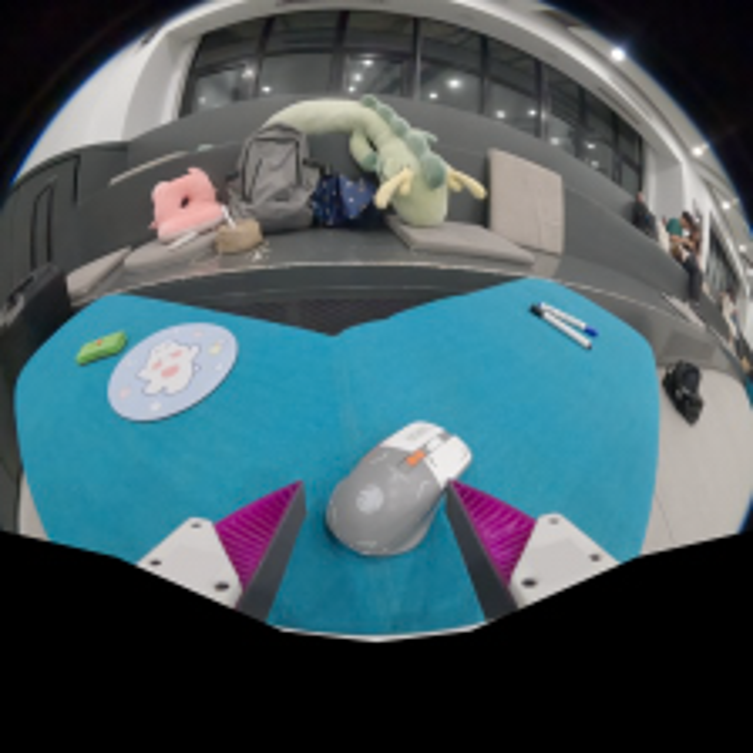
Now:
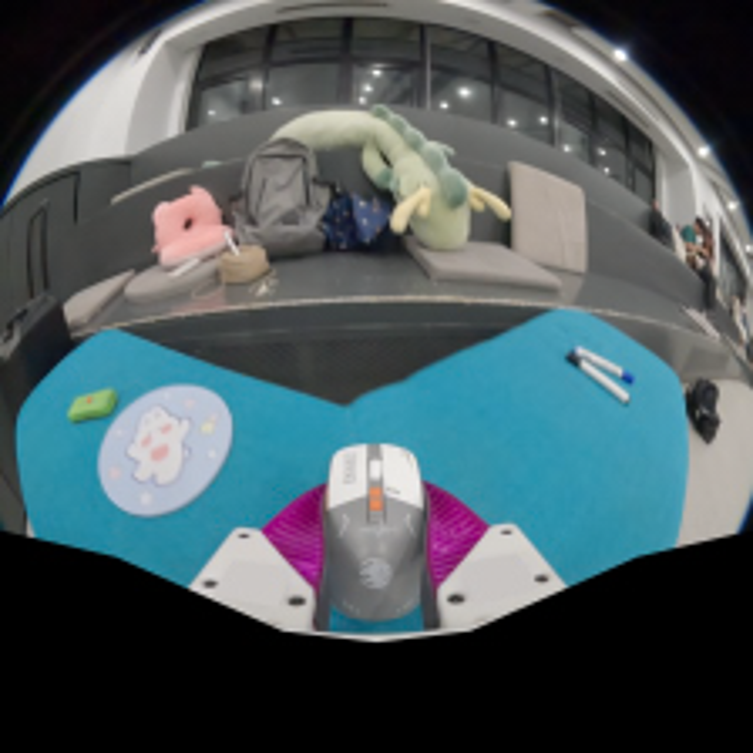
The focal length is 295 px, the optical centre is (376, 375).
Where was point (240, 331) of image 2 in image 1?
[236, 291]
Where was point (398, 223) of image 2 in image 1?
[381, 200]
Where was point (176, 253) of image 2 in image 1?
[174, 228]
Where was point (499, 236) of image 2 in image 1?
[477, 217]
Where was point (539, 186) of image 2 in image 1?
[517, 172]
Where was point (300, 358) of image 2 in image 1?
[290, 316]
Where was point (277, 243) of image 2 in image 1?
[269, 218]
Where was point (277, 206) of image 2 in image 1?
[270, 185]
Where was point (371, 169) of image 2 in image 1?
[358, 153]
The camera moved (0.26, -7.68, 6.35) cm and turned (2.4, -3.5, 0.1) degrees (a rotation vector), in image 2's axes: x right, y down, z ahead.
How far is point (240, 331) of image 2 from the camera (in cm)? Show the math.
Match in image 1: (236, 291)
Lens distortion: too large to triangulate
Depth by eye ~ 60.2 cm
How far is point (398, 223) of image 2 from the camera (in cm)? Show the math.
Match in image 1: (381, 200)
Lens distortion: too large to triangulate
Depth by eye ~ 70.0 cm
